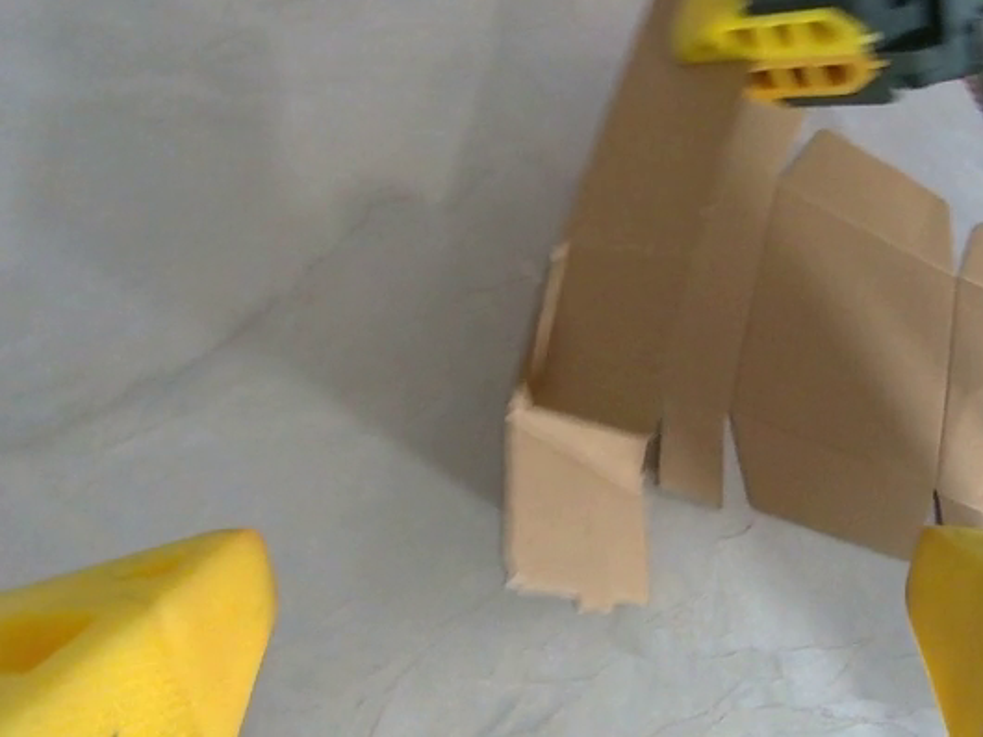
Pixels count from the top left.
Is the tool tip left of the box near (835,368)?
Yes.
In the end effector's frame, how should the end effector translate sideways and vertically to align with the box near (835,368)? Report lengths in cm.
The gripper should go 15 cm to the right and 16 cm down.
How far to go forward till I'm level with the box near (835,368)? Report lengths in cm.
That'd be 31 cm.
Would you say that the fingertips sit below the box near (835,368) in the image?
Yes.
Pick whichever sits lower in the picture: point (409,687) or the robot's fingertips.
In the picture, point (409,687) appears lower than the robot's fingertips.
